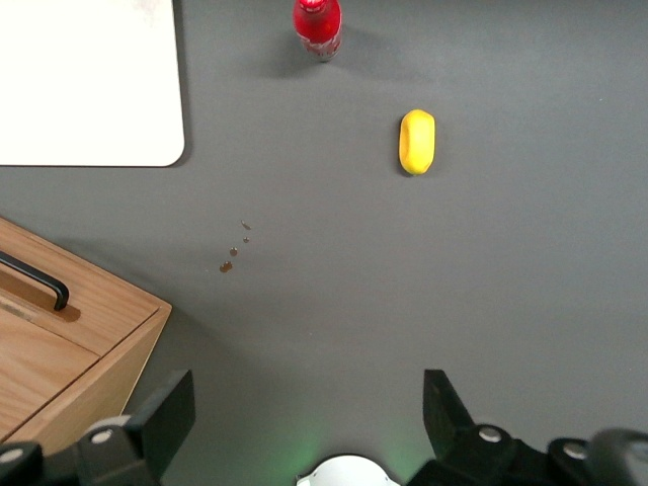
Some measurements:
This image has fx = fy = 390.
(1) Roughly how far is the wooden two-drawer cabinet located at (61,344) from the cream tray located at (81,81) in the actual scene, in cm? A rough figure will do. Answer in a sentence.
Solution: Measured point to point, the wooden two-drawer cabinet located at (61,344) and the cream tray located at (81,81) are 35cm apart.
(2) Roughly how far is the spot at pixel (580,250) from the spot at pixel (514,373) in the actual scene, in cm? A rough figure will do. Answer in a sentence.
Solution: Measured point to point, the spot at pixel (580,250) and the spot at pixel (514,373) are 22cm apart.
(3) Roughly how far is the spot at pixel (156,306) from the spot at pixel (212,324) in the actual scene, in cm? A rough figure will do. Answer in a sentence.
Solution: Measured point to point, the spot at pixel (156,306) and the spot at pixel (212,324) are 9cm apart.
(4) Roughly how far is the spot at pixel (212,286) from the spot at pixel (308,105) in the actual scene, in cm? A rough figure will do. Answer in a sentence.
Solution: Measured point to point, the spot at pixel (212,286) and the spot at pixel (308,105) are 30cm apart.
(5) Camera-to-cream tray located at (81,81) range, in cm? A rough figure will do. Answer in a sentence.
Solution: The distance between the lens and the cream tray located at (81,81) is 53cm.
